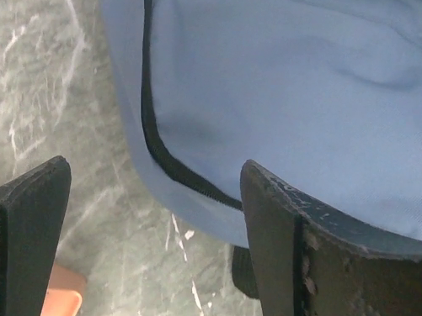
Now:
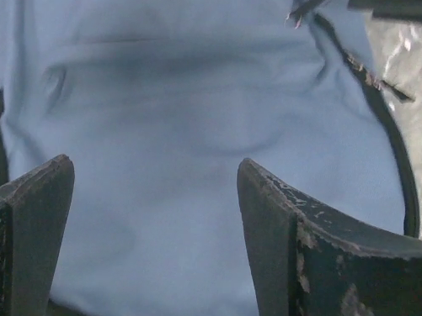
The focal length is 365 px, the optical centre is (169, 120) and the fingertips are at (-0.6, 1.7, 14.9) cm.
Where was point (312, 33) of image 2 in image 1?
out of view
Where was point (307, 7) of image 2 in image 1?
out of view
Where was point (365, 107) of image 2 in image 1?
out of view
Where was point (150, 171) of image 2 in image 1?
[281, 70]
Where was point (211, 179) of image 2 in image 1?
[336, 96]
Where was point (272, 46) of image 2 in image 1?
out of view
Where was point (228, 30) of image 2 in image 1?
out of view
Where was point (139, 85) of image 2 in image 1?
out of view
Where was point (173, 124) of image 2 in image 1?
[315, 36]
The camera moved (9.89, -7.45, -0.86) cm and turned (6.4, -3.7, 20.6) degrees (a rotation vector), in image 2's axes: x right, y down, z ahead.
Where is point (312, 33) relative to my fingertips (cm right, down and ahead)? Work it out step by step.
Same point in image 1: out of view, so can't triangulate
Depth: about 29.3 cm
Right of the camera: about 11.6 cm
Down from the camera: about -7.1 cm
From the fingertips = (right, down, depth) - fingertips = (11.6, -7.1, 29.3) - (-0.6, 1.7, 14.9) = (12.2, -8.8, 14.4) cm
Would the fingertips close on that exact spot? no
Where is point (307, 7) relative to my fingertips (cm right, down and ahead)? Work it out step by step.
Same point in image 1: out of view, so can't triangulate
Depth: about 28.5 cm
Right of the camera = (x - centre x) * depth / focal length = (307 - 169) * 28.5 / 365 = 10.8 cm
Down from the camera = (y - centre y) * depth / focal length = (7 - 120) * 28.5 / 365 = -8.8 cm
From the fingertips = (right, down, depth) - fingertips = (10.8, -8.8, 28.5) - (-0.6, 1.7, 14.9) = (11.4, -10.5, 13.6) cm
Would the fingertips close on that exact spot? no
